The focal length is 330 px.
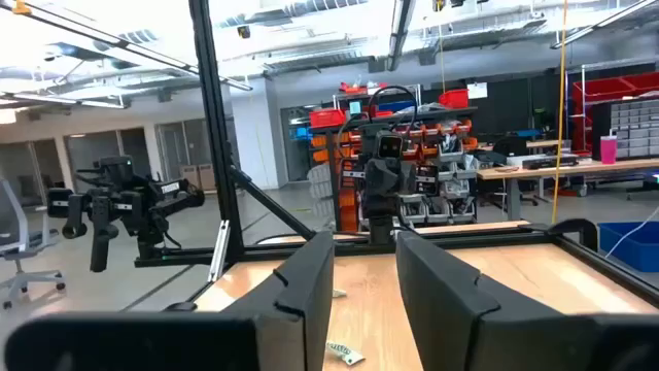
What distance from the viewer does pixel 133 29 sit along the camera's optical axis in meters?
3.796

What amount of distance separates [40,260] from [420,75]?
5.392 meters

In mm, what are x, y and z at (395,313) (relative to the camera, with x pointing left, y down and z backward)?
(-99, 192, -505)

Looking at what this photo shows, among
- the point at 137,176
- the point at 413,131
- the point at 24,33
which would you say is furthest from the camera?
the point at 24,33

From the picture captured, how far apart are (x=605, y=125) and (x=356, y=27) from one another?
3081mm

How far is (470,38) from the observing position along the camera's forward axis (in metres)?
4.685

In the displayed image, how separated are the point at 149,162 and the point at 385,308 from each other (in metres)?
5.426

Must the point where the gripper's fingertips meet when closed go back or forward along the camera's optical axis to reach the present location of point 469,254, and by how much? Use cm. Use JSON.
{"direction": "forward", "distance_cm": 58.7}

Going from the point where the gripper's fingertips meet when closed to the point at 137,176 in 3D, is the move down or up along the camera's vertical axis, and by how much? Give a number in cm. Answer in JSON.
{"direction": "up", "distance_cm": 4.5}

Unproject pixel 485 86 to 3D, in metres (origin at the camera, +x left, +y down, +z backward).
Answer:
(-1.979, -1.296, -4.239)

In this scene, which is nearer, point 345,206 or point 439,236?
point 439,236

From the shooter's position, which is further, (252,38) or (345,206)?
(252,38)

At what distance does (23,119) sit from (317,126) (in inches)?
196.10

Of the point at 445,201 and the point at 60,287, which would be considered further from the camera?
the point at 60,287

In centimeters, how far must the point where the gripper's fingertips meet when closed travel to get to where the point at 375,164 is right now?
48.6

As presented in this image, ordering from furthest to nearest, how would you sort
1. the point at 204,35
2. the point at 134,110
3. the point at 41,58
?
the point at 134,110 → the point at 41,58 → the point at 204,35

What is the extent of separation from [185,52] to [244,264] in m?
4.542

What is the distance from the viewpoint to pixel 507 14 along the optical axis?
4.064 metres

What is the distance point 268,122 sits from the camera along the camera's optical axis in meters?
5.404

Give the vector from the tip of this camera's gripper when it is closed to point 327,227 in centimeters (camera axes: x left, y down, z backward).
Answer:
(3.5, 32.7, -279.5)

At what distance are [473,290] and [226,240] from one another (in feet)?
2.514

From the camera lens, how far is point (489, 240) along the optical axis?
0.726 meters

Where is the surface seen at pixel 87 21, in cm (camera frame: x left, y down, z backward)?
(259.8, -177.1, -351.6)

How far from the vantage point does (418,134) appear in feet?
7.311

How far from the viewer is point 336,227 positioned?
8.971 feet

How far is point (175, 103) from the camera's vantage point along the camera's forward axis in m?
5.051

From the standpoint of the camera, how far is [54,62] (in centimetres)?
427.9
